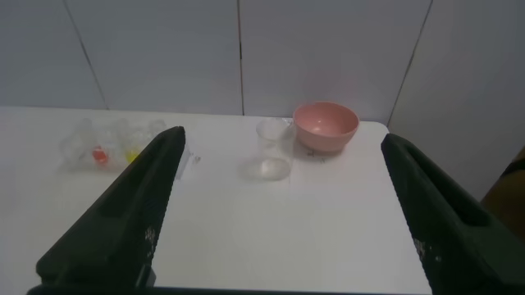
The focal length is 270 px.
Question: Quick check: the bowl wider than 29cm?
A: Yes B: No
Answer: B

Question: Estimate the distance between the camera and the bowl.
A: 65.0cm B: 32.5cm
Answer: A

